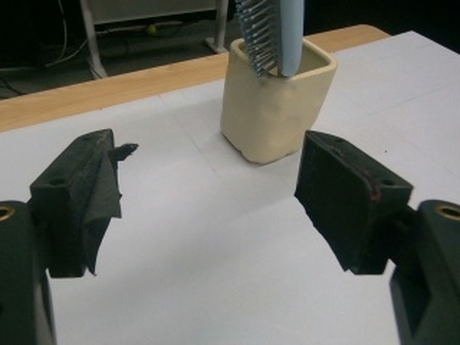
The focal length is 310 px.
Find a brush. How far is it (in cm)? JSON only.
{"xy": [272, 17], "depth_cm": 20.8}
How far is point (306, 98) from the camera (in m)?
0.284
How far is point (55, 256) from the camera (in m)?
0.080
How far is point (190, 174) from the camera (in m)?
0.328
